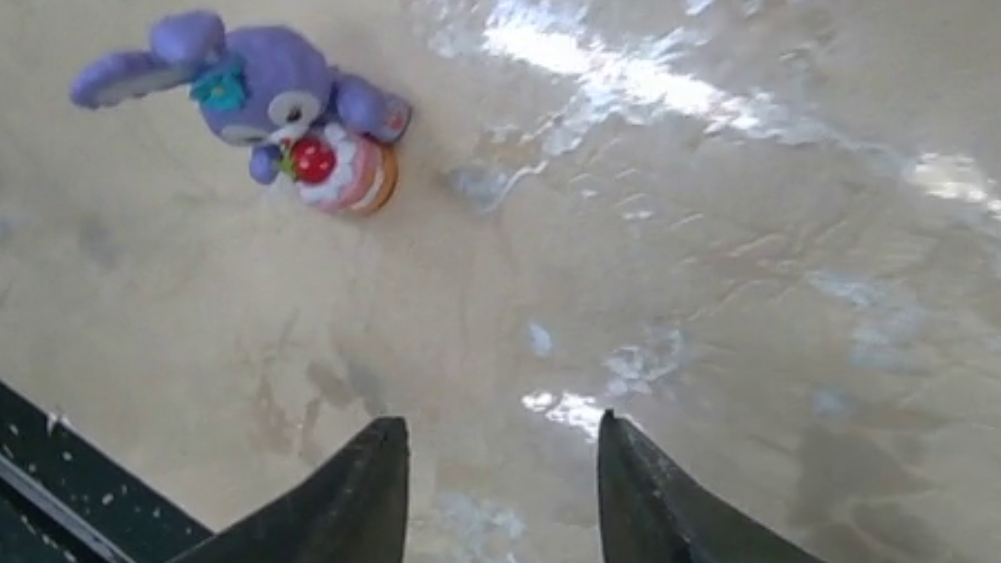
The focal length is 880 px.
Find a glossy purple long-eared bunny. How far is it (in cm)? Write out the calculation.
Pixel: (263, 87)
Opposite edges: (225, 140), (272, 27)
Size in pixels = sqrt((272 - 225)^2 + (140 - 27)^2) = 122 px
Physical size: about 3.2 cm
Distance = focal length * physical size / size in pixels = 880 * 3.2 / 122 = 23.1 cm
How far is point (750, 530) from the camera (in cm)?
9.4
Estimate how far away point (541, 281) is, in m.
0.24
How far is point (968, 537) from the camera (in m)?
0.19
